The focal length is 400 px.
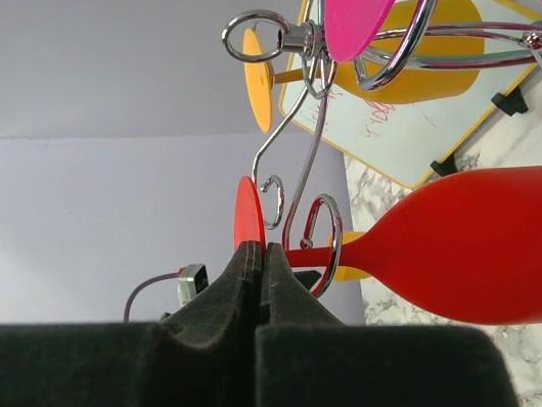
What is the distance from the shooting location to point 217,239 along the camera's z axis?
103.3 cm

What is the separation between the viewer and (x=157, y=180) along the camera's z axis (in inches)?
41.55

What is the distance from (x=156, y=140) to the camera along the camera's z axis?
3.556 ft

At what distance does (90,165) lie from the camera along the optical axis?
3.409 ft

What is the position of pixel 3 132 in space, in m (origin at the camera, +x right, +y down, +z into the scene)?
(-0.639, -0.170, 0.959)

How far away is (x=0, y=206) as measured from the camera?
983 millimetres

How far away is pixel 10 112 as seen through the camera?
877mm

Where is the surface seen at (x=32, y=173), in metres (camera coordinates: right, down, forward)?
(-0.600, -0.076, 1.011)

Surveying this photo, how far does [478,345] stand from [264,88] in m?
0.240

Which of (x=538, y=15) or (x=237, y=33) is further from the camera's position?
(x=237, y=33)

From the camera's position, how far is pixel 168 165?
1071 mm

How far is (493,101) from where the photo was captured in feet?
1.532

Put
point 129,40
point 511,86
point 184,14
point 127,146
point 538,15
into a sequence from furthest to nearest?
point 127,146 → point 129,40 → point 184,14 → point 511,86 → point 538,15

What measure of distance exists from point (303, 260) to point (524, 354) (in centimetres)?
46.4

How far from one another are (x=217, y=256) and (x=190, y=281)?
0.507m

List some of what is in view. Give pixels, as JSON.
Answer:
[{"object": "red wine glass", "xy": [492, 242]}]

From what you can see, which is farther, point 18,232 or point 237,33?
point 18,232

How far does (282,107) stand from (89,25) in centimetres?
33.9
